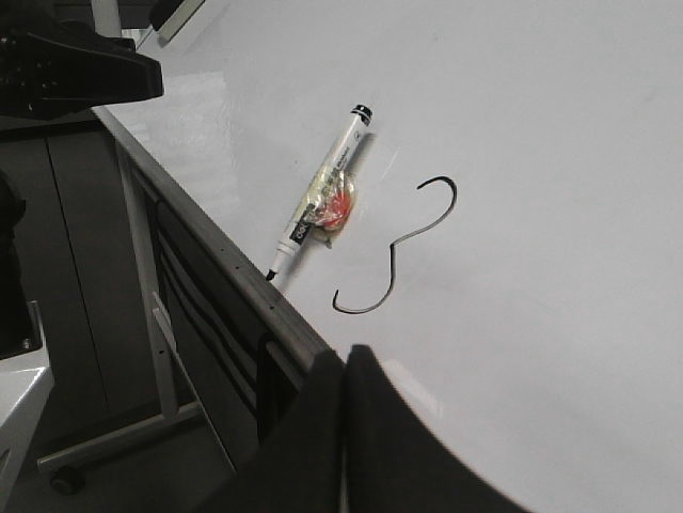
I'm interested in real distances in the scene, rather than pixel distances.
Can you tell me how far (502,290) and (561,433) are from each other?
7.1cm

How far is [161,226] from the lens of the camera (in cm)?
59.2

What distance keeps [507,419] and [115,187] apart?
0.957m

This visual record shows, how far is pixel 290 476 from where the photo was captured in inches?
2.65

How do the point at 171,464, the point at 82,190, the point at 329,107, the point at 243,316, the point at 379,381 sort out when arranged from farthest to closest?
1. the point at 171,464
2. the point at 82,190
3. the point at 329,107
4. the point at 243,316
5. the point at 379,381

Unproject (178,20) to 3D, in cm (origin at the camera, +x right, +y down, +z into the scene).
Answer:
(-25.8, -34.6, 81.3)

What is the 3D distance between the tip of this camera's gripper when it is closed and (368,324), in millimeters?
182

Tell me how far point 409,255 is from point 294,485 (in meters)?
0.242

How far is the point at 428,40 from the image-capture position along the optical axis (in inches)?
15.28

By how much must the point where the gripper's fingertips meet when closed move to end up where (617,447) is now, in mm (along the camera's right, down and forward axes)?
(100, 43, 79)

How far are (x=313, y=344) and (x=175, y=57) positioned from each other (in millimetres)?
577

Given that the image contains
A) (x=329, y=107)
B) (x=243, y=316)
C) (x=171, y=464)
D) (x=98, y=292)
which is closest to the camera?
(x=243, y=316)

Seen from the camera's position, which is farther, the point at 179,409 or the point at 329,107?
the point at 179,409

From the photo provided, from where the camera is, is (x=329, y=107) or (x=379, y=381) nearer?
(x=379, y=381)

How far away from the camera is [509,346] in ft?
0.787

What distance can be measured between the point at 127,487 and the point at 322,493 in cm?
140.1

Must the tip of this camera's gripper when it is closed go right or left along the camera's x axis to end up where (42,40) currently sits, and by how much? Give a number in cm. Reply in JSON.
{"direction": "left", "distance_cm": 16.8}

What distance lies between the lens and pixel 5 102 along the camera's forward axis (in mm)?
306

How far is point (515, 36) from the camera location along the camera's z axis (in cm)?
33.2

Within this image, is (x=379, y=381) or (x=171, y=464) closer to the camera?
(x=379, y=381)

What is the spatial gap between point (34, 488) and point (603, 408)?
1424mm

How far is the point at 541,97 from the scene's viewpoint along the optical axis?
11.65 inches

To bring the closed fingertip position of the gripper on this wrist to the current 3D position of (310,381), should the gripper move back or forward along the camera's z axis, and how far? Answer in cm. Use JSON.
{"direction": "back", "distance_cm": 2.2}

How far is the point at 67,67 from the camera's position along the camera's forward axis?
0.298 metres

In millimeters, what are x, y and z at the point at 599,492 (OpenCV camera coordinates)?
(93, 90, 193)

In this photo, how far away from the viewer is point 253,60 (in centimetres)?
57.3

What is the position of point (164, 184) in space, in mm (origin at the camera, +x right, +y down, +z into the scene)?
(-192, -65, 558)
